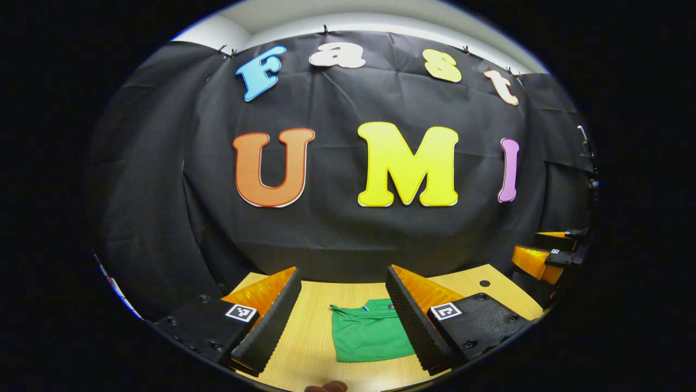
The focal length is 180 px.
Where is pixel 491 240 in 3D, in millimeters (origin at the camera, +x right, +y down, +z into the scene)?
(627, 202, 544)

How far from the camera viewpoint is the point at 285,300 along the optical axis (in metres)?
0.094

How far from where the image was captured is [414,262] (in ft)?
1.830

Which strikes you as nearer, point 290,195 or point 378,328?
point 378,328

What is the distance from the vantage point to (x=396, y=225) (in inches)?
21.03

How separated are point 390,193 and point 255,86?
715 mm

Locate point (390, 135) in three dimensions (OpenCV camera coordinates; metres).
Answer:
(0.136, -0.226, 0.497)

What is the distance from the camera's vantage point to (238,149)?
517 millimetres

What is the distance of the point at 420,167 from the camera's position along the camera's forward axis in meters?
0.508

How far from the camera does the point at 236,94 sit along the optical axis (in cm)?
48.7

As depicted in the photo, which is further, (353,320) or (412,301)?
(353,320)

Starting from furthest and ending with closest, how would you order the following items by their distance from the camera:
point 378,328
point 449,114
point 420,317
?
point 449,114
point 378,328
point 420,317

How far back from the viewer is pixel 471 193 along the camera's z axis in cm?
50.2

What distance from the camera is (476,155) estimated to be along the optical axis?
489 millimetres

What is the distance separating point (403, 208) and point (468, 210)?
0.835 ft

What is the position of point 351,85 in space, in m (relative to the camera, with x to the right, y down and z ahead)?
(0.015, -0.452, 0.485)

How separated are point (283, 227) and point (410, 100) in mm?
662

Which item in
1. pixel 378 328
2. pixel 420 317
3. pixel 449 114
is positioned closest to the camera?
pixel 420 317

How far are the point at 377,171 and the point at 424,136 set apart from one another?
21.2 centimetres

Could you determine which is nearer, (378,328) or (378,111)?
(378,328)

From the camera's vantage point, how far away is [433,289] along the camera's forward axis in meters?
0.090

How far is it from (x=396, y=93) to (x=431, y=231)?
0.559 meters

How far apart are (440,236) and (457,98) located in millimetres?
610
